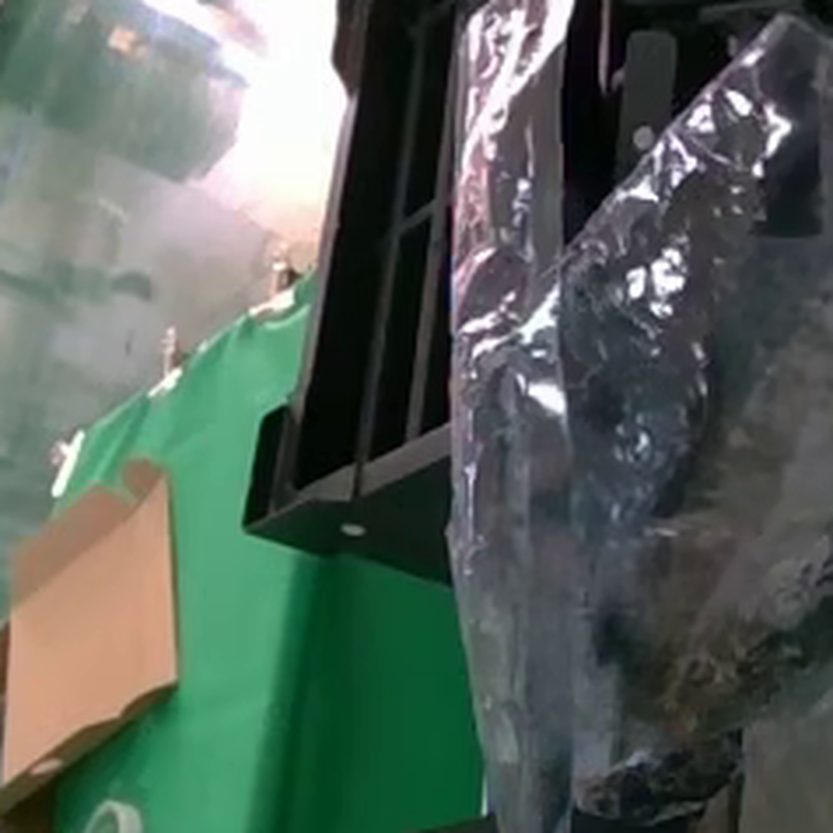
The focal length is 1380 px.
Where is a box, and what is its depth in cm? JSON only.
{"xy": [78, 663], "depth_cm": 113.5}
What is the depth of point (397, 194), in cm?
70.0
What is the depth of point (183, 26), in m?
4.699
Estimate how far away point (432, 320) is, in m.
0.619
